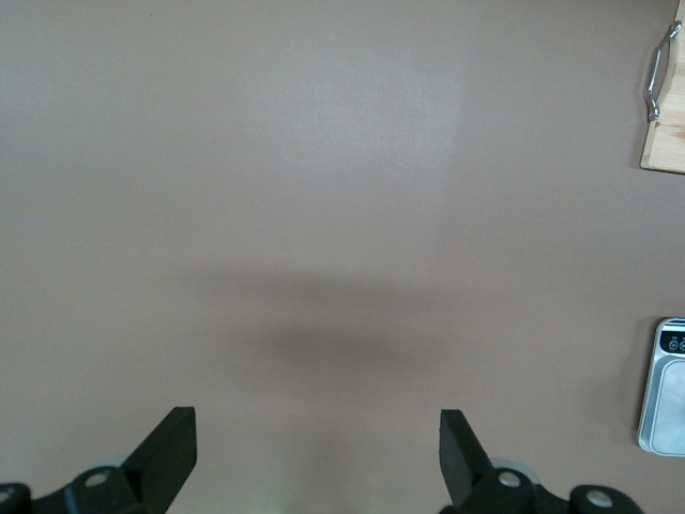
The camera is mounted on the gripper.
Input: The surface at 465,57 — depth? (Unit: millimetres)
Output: ~529 mm
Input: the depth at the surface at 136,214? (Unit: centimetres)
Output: ~56.9 cm
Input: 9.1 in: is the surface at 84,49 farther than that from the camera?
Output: yes
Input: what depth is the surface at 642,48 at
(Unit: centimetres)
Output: ~52.7 cm
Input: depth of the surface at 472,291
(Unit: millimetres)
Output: ~584 mm
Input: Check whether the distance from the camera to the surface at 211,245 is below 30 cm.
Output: no
